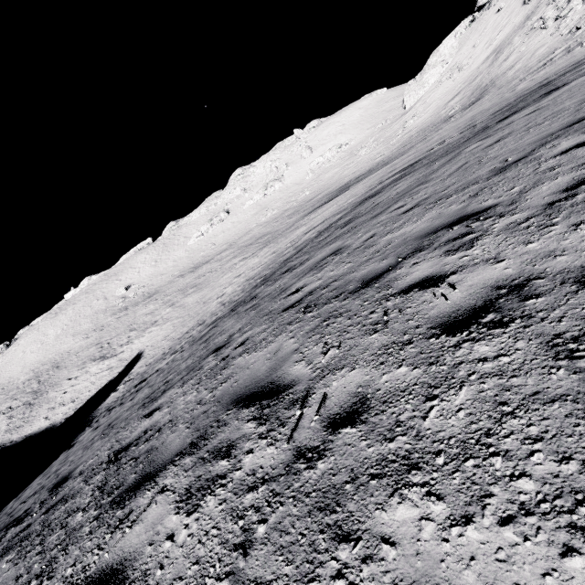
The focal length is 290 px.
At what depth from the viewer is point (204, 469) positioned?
2.86m

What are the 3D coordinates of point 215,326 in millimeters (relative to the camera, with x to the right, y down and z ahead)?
(-3425, 1520, 12969)

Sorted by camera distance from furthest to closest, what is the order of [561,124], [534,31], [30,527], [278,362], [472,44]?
[472,44]
[534,31]
[561,124]
[30,527]
[278,362]

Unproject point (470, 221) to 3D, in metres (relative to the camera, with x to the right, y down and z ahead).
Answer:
(2.73, -1.09, 4.48)

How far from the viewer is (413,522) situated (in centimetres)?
149

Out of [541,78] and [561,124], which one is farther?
[541,78]

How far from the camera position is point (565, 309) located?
2105 mm

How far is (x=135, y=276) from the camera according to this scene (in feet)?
221

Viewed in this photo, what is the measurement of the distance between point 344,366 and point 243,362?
2513 millimetres

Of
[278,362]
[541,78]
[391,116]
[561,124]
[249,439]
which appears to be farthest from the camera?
[391,116]

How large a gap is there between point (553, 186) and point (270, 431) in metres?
4.85

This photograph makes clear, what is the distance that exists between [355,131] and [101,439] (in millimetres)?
70251

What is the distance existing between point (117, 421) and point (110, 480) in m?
5.61

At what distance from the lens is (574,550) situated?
1.11 meters

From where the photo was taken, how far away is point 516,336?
2.12m

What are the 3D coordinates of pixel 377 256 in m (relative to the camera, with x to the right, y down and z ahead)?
(1.69, -0.72, 5.80)

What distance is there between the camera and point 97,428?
12.7 metres

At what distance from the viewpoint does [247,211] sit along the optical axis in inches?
2694

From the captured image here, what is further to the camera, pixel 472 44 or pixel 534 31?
pixel 472 44

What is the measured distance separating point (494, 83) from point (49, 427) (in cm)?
5769

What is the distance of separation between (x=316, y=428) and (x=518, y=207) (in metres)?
3.99

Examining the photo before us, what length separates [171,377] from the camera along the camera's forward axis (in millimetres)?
9430

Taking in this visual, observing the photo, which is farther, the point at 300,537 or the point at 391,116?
the point at 391,116
